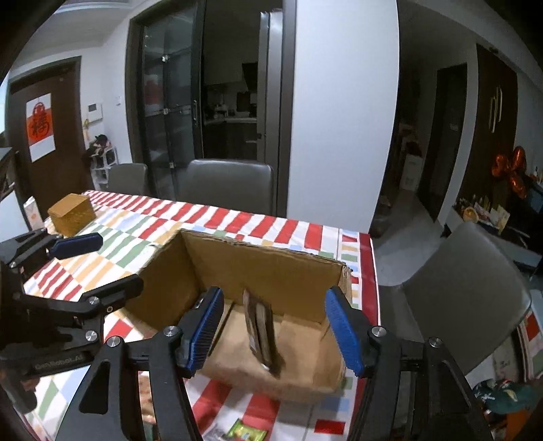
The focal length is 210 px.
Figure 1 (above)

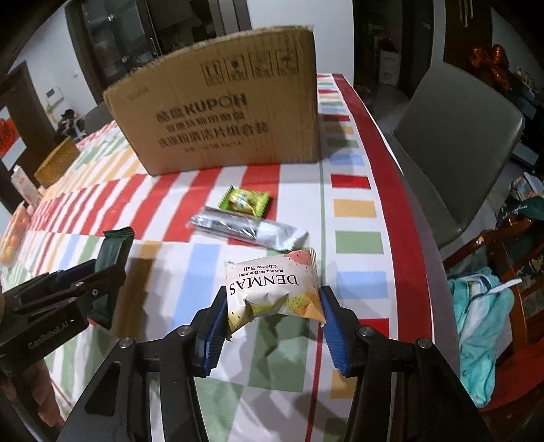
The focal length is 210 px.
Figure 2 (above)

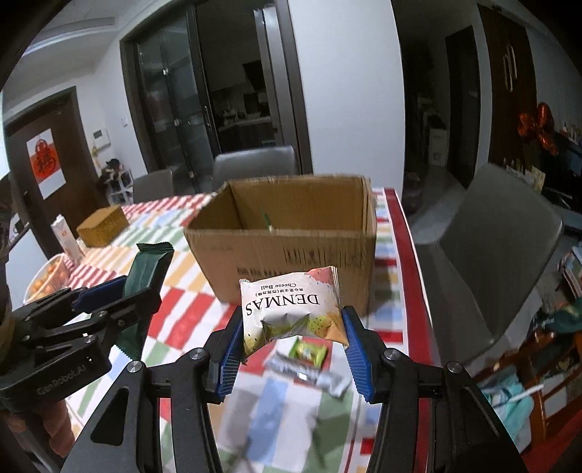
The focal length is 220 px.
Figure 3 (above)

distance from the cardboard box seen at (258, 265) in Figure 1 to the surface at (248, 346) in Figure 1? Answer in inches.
approx. 5.2 inches
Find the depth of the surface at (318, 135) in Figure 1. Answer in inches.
approx. 43.6 inches
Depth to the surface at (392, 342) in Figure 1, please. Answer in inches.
approx. 2.6 inches
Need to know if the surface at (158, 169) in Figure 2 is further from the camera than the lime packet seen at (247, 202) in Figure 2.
yep
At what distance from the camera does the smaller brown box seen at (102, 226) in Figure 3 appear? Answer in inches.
approx. 22.9 inches
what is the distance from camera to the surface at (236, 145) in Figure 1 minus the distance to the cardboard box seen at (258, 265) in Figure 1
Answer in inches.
approx. 119.1 inches
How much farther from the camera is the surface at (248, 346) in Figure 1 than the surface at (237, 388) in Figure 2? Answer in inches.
6.6 inches
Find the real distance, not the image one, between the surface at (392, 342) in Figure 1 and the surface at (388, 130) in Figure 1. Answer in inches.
approx. 48.9 inches
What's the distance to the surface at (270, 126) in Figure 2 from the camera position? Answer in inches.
approx. 7.3 inches
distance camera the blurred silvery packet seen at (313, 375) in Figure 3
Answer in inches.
approx. 9.0 inches
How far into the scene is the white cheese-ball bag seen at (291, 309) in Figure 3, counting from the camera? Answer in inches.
approx. 3.8 inches
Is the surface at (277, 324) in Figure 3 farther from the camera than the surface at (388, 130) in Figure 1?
nope
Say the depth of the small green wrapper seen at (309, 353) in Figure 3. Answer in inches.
approx. 10.0 inches
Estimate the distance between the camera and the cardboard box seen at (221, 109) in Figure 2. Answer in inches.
approx. 6.6 inches
